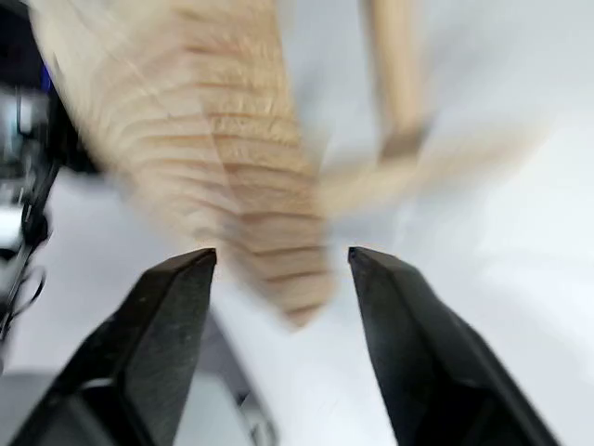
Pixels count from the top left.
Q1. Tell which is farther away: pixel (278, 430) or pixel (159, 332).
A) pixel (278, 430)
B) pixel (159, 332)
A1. A)

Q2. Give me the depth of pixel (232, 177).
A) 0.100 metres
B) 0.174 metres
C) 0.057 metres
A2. A)

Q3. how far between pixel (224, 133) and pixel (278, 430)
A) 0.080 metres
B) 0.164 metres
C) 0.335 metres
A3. C)

